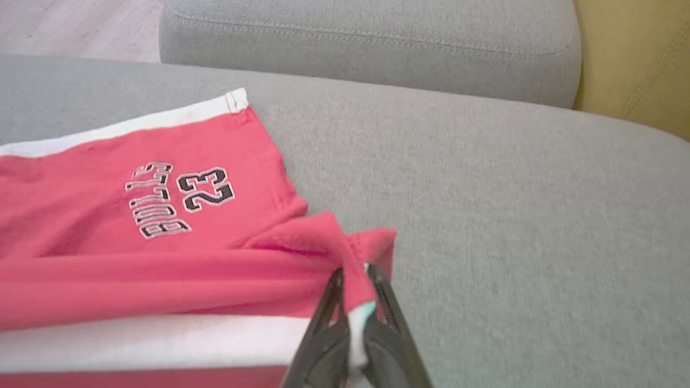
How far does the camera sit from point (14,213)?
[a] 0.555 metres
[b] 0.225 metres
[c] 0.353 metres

b

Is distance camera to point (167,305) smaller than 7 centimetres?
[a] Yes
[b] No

b

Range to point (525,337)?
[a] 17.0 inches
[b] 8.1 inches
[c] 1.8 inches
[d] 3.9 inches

b

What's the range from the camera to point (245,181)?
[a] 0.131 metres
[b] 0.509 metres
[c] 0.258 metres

c

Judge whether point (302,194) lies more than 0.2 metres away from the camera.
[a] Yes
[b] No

a

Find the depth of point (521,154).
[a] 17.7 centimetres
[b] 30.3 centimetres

b

